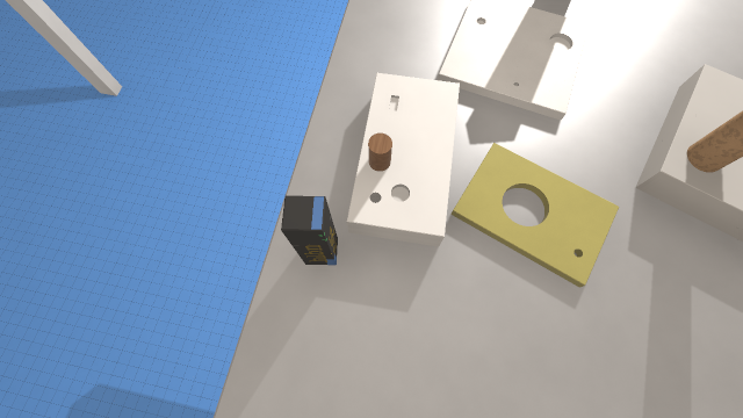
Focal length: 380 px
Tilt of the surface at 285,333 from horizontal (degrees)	0 deg
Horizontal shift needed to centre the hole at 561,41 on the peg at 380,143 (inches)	9.5 inches
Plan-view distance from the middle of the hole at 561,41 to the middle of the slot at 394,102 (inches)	7.8 inches
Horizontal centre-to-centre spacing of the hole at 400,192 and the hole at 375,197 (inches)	0.8 inches
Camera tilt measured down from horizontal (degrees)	68 deg
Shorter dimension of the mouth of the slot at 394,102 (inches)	0.3 inches
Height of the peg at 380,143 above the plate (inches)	1.1 inches
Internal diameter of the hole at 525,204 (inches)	1.6 inches
